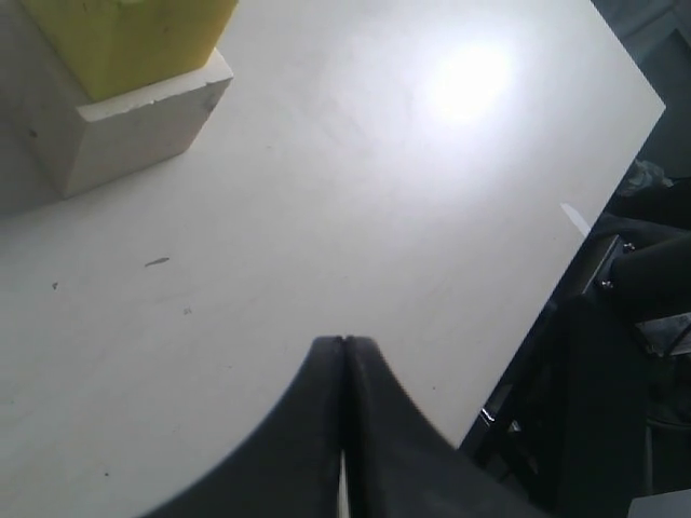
> For this image, is the spot at (383, 245) less than 80 centimetres away from the camera?
Yes
> The spot at (613, 472) or the spot at (114, 400), farther from camera? Reply in plain English.
The spot at (613, 472), it's more distant.
> Estimate how far from the lens the spot at (457, 136) is. Measure in cm. Reply in plain English.
49.2 centimetres.
